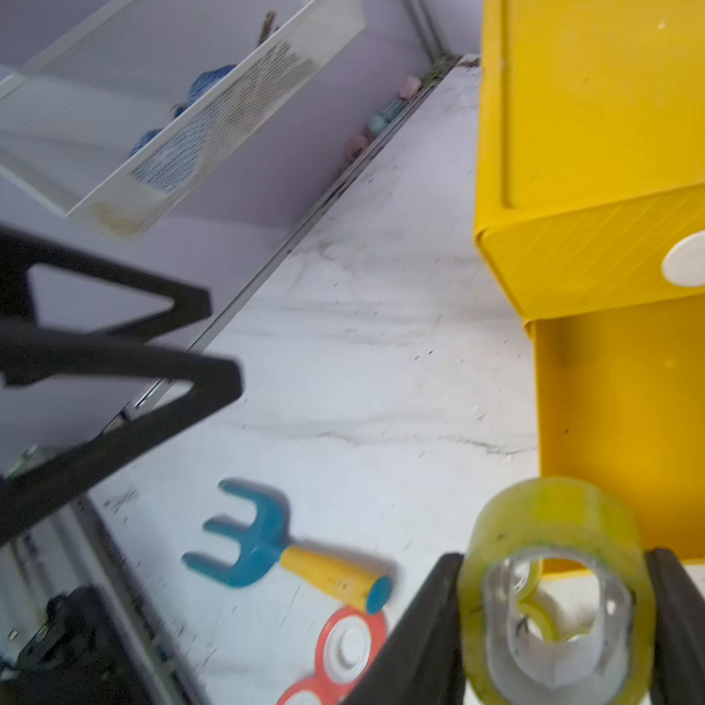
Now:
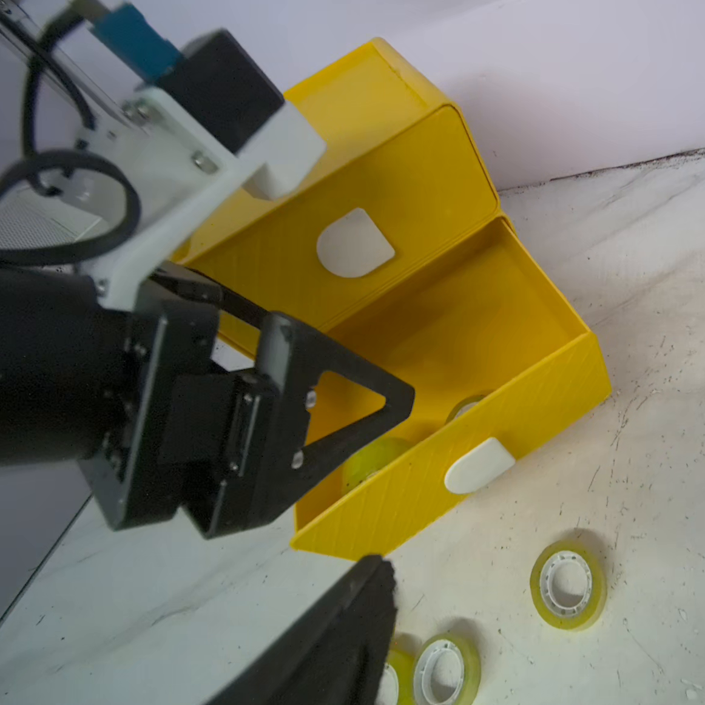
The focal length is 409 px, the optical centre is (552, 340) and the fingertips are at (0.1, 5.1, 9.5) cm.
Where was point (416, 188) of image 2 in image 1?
out of view
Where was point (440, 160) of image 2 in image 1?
out of view
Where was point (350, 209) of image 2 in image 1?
out of view
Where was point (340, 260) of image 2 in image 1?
[684, 266]
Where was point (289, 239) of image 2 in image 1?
[646, 225]
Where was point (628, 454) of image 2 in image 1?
out of view
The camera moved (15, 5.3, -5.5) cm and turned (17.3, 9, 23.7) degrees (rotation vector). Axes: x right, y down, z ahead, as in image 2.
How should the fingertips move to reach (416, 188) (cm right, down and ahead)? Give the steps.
Match in image 1: out of view, so can't triangulate
Depth ≈ 24.7 cm
Right of the camera ≈ -8.2 cm
Down from the camera ≈ -8.6 cm
Offset = (right, down, depth) − fingertips = (-8.2, -8.6, 24.7) − (0.1, 5.1, 9.5) = (-8.3, -13.7, 15.2) cm
Is that point where the fingertips would close? no
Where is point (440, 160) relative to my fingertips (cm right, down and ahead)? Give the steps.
Match in image 1: out of view, so can't triangulate
Depth ≈ 24.4 cm
Right of the camera ≈ -6.7 cm
Down from the camera ≈ -10.0 cm
Offset = (right, down, depth) − fingertips = (-6.7, -10.0, 24.4) − (0.1, 5.1, 9.5) = (-6.8, -15.1, 14.9) cm
Is that point where the fingertips would close? no
